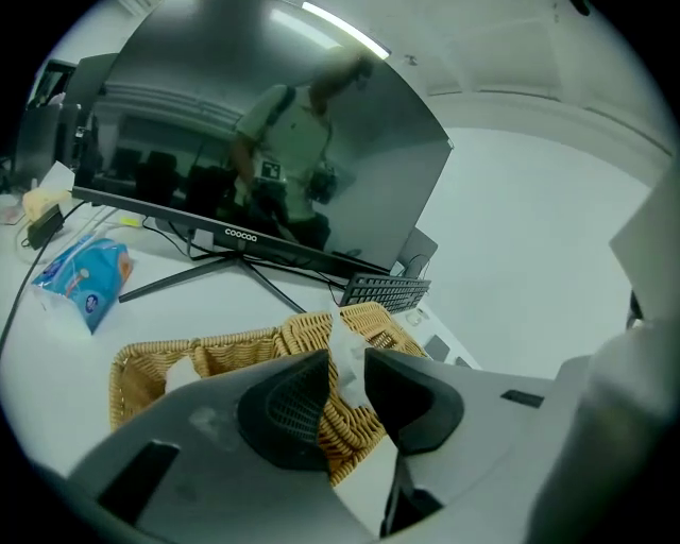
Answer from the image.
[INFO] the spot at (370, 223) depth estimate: 28 cm.
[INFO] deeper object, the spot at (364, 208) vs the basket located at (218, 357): The spot at (364, 208).
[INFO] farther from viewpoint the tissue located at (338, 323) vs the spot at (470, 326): The spot at (470, 326).
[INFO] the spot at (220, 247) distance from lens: 30 cm.
